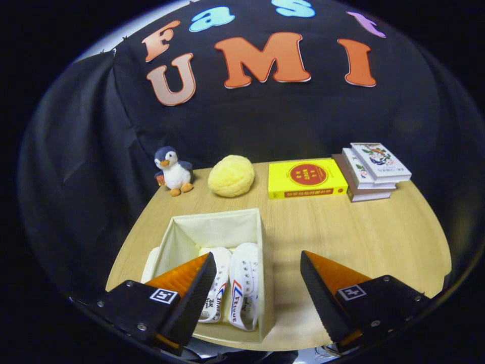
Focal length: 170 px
What's the depth of point 223,241 in this frame? Roughly is fine.
Around 36 centimeters.
delta depth the round yellow plush located at 231,175 vs point 328,208? Roughly is fine.
Around 9 centimeters.
What's the distance from my viewpoint to the yellow book located at 306,178? Roughly is fine.
Around 53 centimeters.
So how far away from us is the cream fabric storage box located at 210,227 in this picture? Roughly is fine.
Around 33 centimeters.
Range to the wooden table located at 356,237? Roughly is fine.
Around 33 centimeters.
Find the depth of the plush penguin located at 174,171. Roughly is fine.
Around 64 centimeters.
